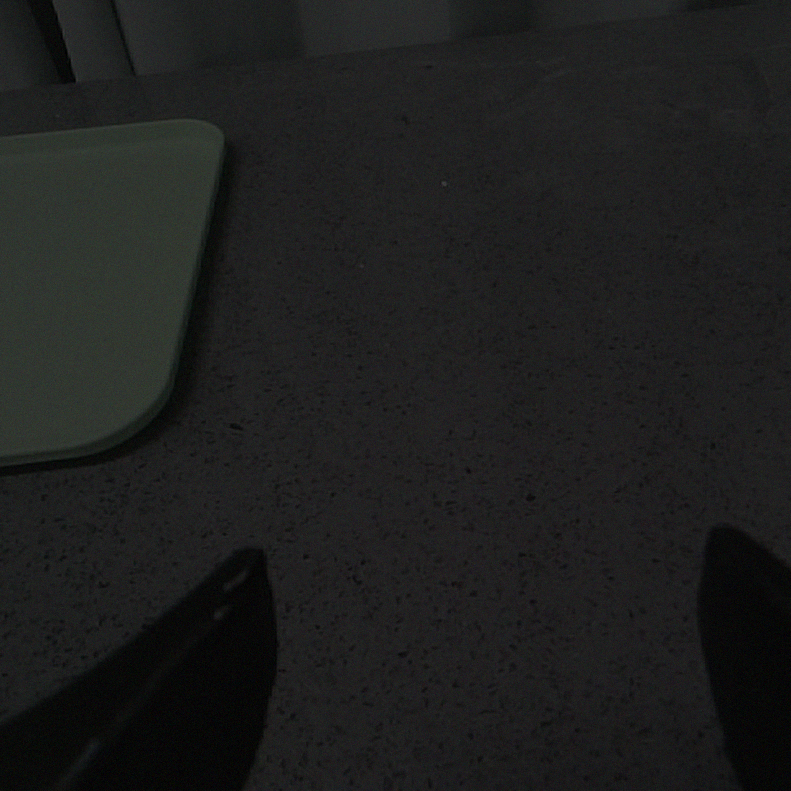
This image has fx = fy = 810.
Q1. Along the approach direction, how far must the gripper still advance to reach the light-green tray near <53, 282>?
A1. Roughly 29.6 centimetres

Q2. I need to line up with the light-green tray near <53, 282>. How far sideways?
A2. Left 21.5 centimetres

